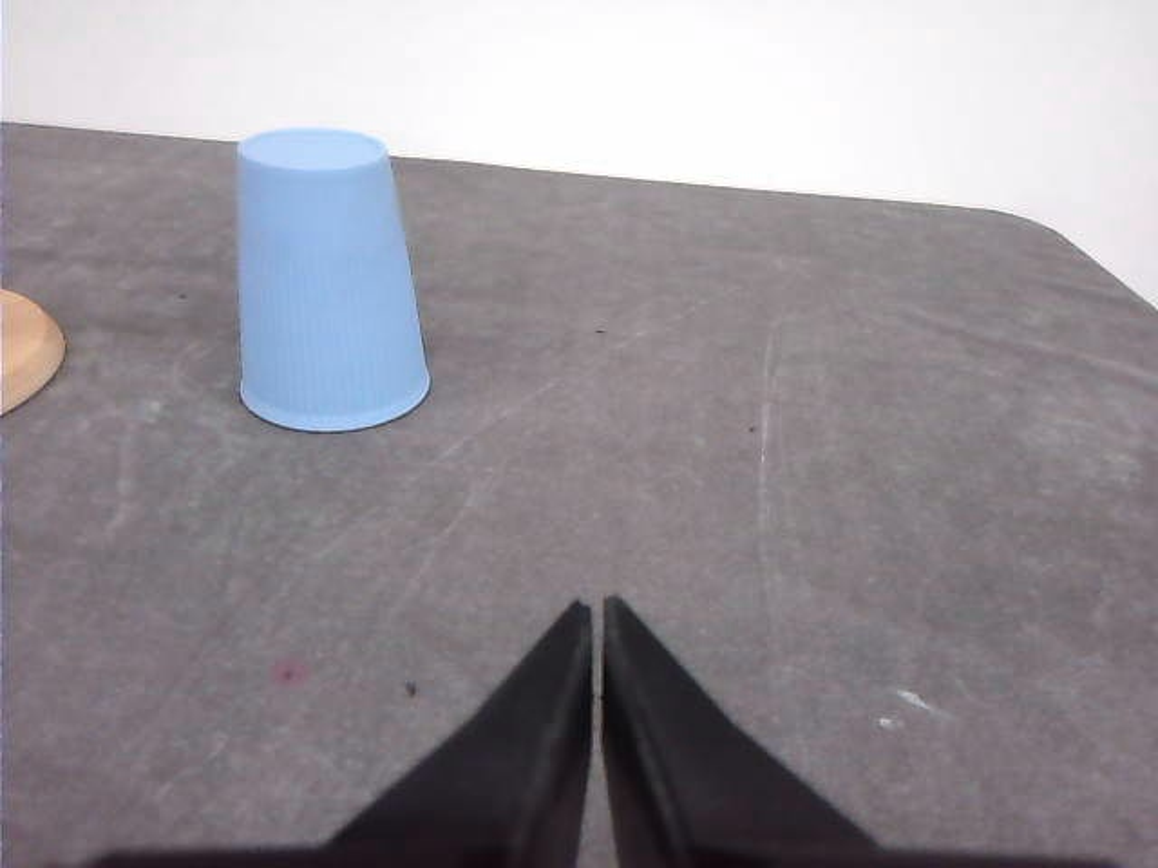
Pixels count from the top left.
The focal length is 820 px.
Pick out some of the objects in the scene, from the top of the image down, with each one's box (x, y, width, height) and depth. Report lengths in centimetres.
blue plastic cup: [237, 128, 194, 304], 33.1 cm
round wooden board: [0, 289, 65, 125], 36.5 cm

